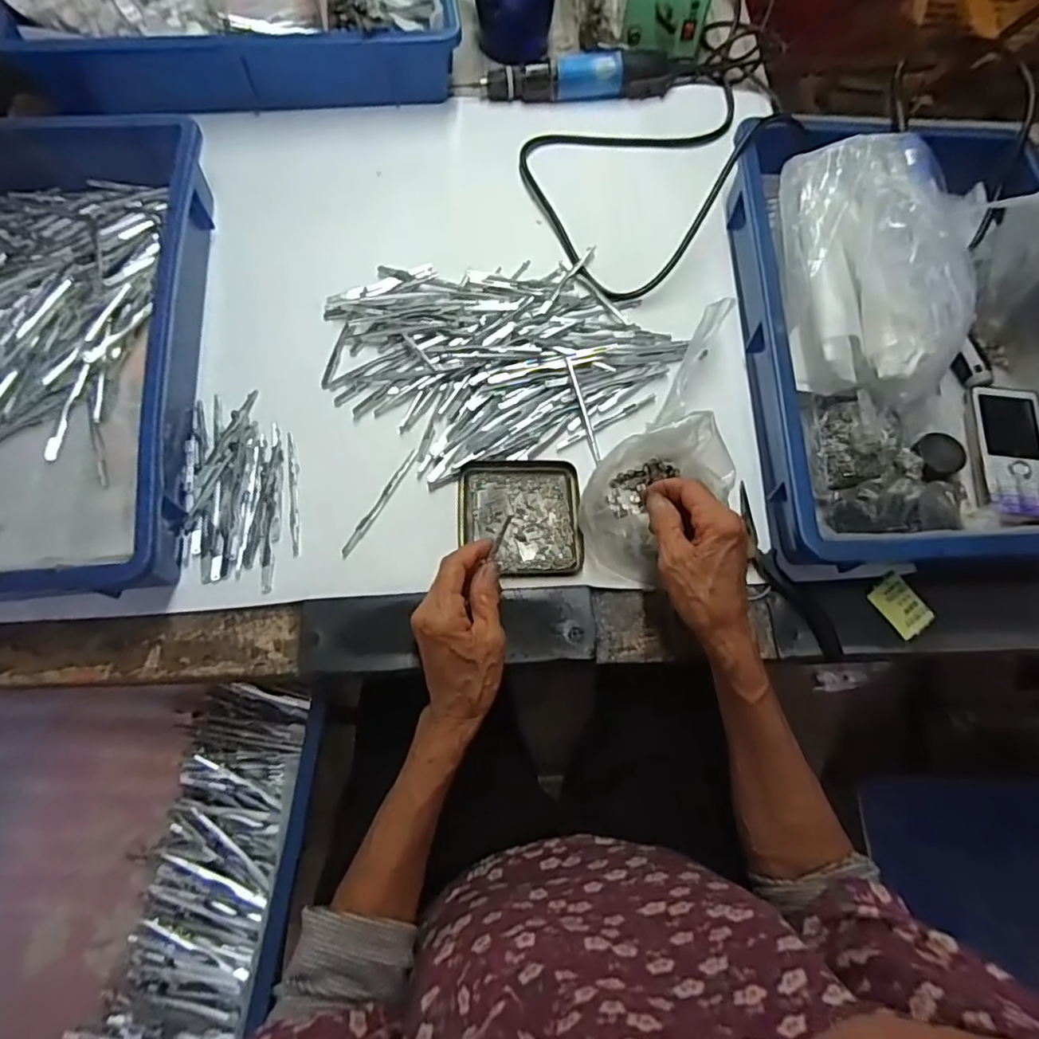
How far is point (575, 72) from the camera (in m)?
0.604
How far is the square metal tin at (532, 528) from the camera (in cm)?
46.9
